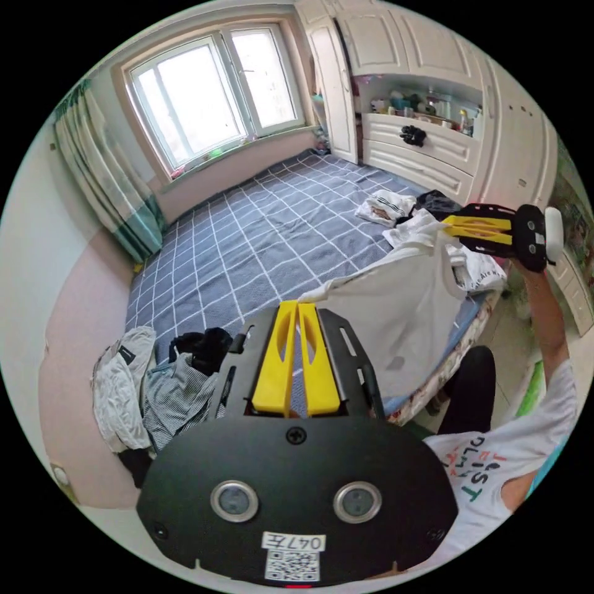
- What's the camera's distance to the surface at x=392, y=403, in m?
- Approximately 0.408 m
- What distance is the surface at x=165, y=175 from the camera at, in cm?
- Approximately 90.3 cm
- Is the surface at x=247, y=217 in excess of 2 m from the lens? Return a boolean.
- False
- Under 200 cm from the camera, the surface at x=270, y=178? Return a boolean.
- True
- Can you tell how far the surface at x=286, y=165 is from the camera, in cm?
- Approximately 137.0 cm
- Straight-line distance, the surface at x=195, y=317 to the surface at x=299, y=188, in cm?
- Approximately 110.0 cm
